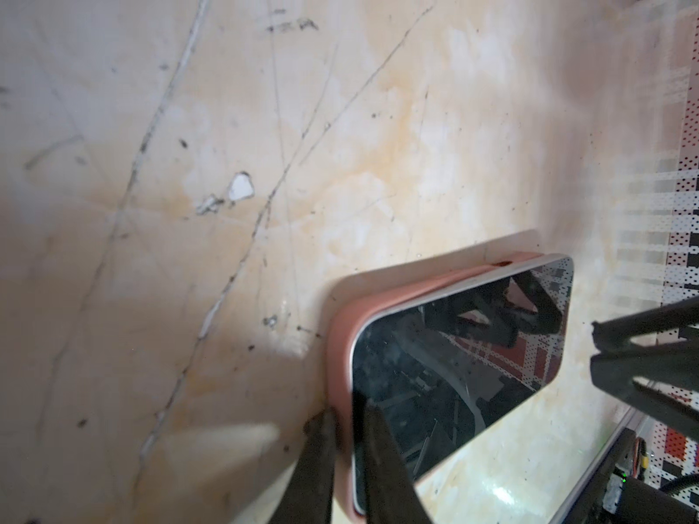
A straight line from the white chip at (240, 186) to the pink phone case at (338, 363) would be 0.06m long.
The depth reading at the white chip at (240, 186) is 0.08m.
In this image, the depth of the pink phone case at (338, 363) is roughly 0.09m.
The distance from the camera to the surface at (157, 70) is 0.06m.
